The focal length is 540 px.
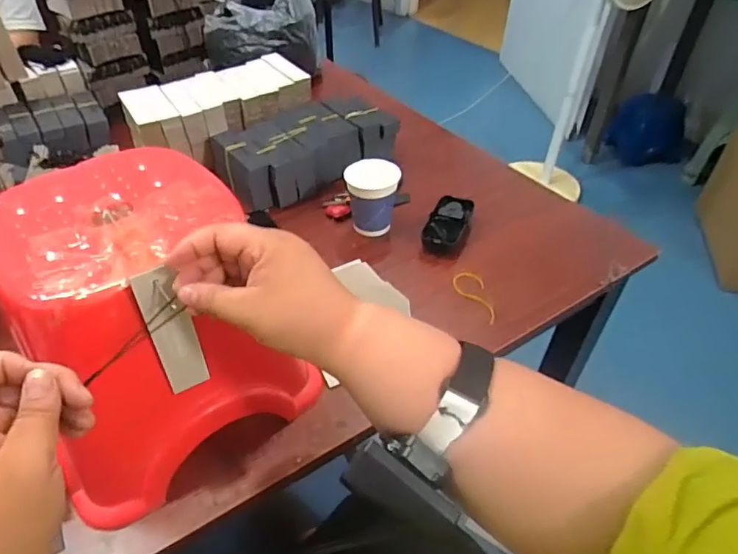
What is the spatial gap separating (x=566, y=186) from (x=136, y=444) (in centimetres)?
218.0

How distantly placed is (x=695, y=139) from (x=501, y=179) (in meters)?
2.01

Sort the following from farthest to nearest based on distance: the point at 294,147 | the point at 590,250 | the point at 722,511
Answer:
the point at 294,147 > the point at 590,250 > the point at 722,511

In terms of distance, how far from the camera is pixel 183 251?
35.1 cm

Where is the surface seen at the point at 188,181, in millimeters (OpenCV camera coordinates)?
(-163, -85, 484)

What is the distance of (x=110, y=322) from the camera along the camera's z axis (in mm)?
385

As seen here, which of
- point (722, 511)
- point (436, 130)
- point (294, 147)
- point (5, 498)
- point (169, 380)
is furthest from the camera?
point (436, 130)

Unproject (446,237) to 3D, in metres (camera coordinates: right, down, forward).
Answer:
(0.109, -0.055, 0.780)

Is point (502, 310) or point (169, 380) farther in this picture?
point (502, 310)

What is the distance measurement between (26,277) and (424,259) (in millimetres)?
495

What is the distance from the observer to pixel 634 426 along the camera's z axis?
13.69 inches

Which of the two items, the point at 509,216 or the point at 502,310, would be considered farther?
the point at 509,216

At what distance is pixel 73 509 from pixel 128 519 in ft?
0.18

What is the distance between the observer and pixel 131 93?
88.9 cm

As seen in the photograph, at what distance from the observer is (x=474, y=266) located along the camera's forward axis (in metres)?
0.74

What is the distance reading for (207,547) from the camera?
870 millimetres

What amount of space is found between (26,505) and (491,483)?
25.3cm

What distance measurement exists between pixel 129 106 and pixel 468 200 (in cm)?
54.9

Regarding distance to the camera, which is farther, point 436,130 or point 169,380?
point 436,130

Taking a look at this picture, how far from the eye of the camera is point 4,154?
818 millimetres

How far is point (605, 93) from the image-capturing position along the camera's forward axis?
2.33 m

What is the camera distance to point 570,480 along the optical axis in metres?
0.31

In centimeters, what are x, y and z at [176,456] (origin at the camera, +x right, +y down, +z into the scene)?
(-17.2, 16.1, 47.3)
